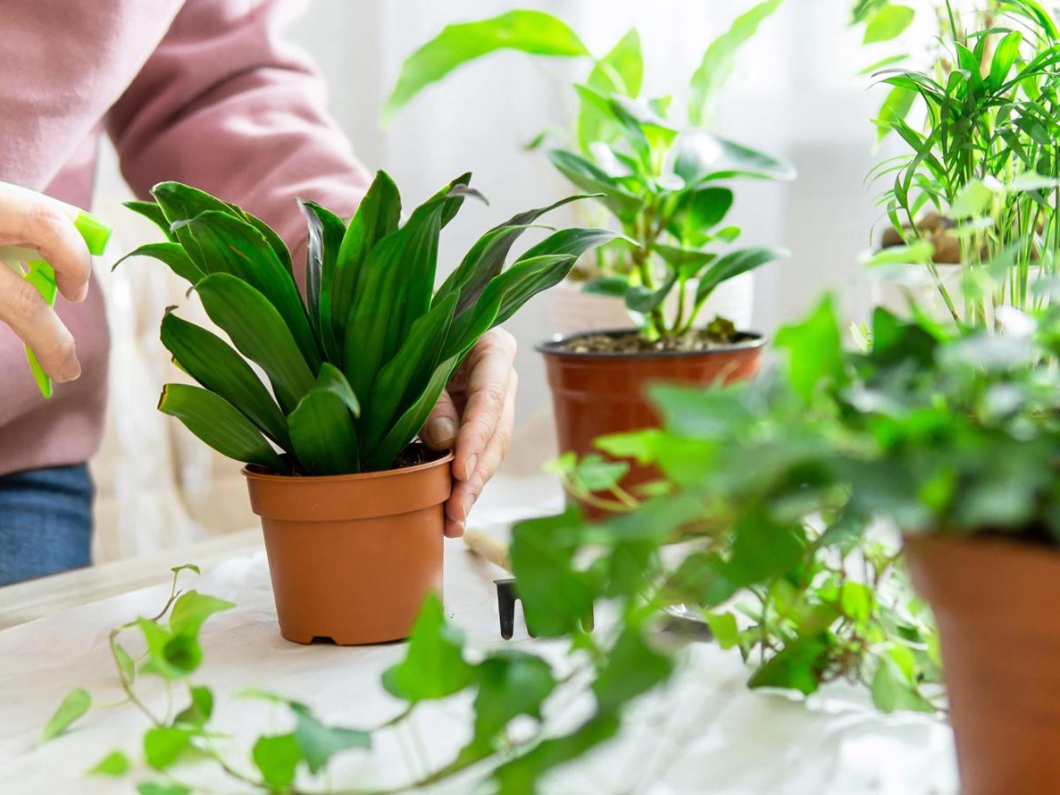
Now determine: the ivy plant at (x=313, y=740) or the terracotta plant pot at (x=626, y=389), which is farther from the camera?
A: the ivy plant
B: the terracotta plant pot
B
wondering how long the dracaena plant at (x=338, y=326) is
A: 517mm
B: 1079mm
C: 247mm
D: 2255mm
C
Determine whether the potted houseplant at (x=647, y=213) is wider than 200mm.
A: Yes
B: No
A
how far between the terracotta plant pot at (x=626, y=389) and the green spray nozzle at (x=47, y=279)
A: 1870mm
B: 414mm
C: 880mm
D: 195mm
B
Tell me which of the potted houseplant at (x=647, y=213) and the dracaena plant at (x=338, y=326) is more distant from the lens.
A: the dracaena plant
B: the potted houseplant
B
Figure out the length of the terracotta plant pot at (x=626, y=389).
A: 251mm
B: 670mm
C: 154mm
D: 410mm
C
